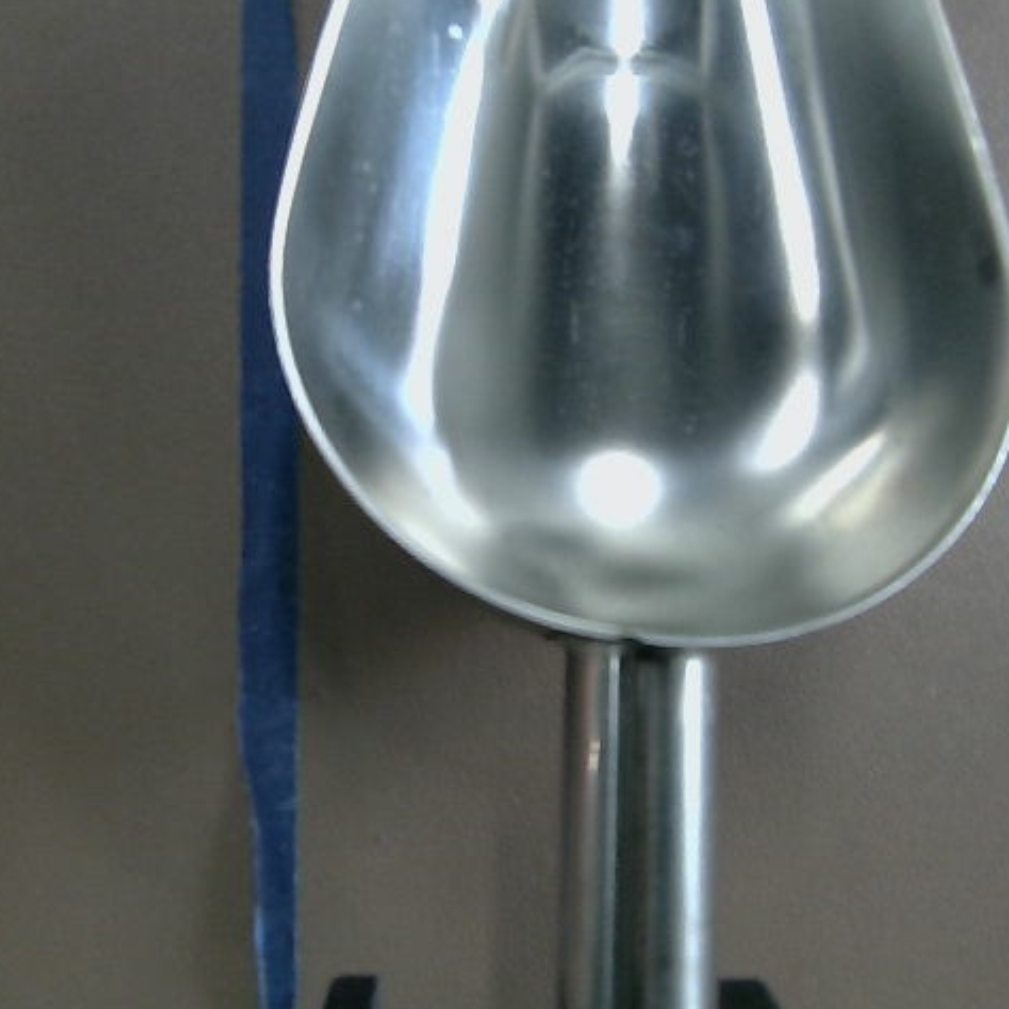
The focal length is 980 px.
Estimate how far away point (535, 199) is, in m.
0.152
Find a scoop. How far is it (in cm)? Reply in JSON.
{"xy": [648, 307], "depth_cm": 14.7}
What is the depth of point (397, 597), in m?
0.165
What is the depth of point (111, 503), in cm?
16.5
